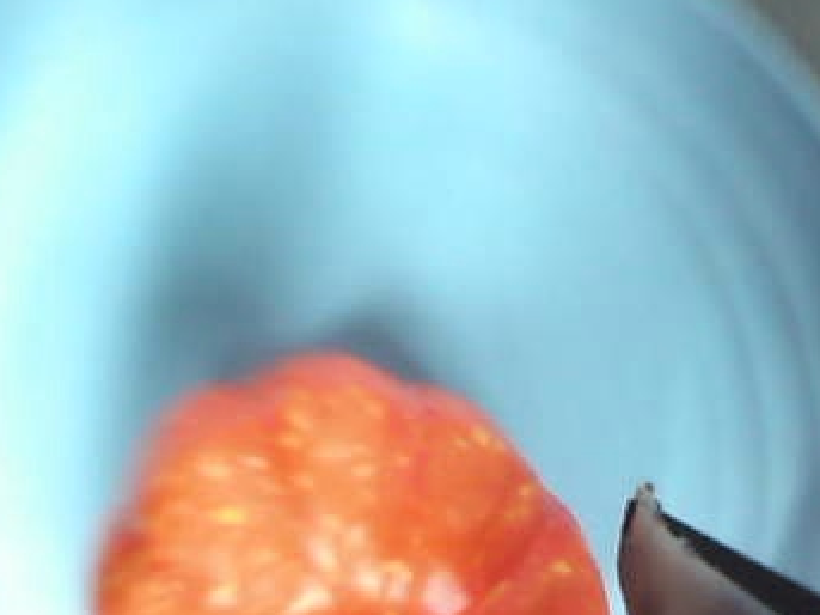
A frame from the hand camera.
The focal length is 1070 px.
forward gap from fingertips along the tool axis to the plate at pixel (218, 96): 83 millimeters.
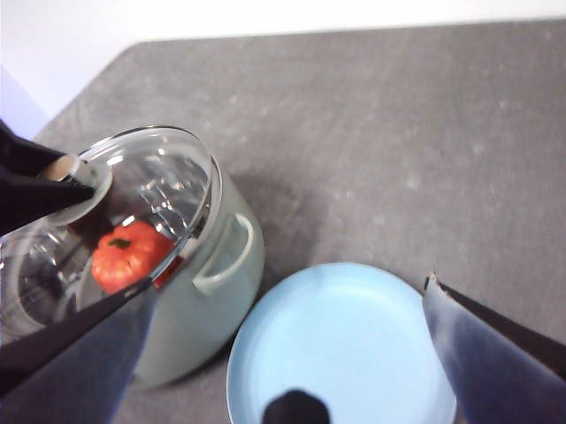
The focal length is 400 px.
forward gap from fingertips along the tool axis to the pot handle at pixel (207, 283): 168 millimeters.
